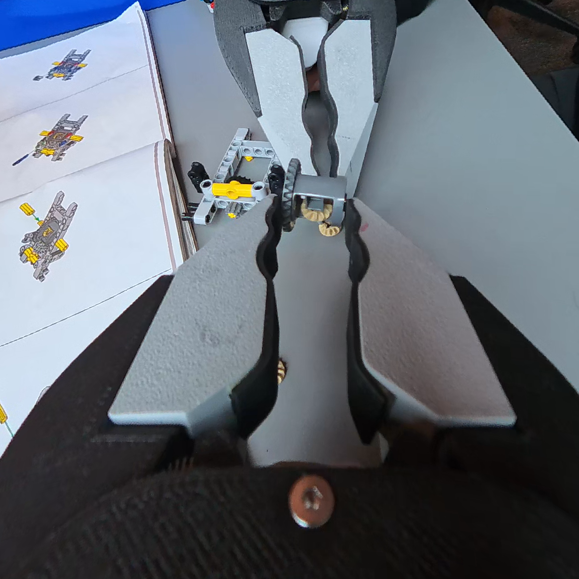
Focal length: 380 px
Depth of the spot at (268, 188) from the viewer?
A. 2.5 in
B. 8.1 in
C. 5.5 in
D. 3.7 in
B.
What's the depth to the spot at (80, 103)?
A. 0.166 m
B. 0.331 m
B.
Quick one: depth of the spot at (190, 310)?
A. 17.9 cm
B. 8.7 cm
B.
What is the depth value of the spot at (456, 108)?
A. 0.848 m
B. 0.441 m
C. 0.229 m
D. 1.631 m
C.
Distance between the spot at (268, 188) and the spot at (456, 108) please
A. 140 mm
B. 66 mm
A.
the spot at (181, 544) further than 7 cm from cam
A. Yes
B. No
B.
